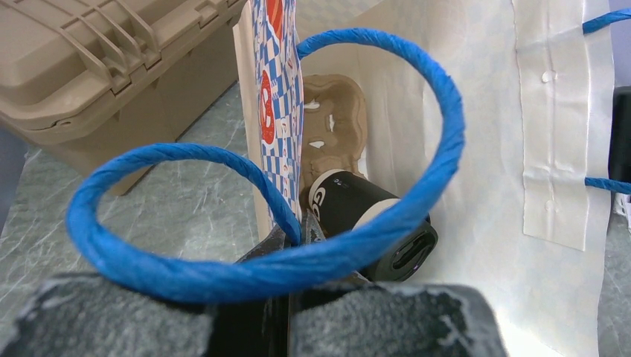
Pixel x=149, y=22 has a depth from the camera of 29.8 cm.
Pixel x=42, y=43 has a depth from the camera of 23.7 cm.
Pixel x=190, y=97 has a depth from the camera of 42.6 cm.
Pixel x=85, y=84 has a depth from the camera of 25.8 cm.
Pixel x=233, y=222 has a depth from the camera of 41.8 cm.
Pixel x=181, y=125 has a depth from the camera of 44.3 cm.
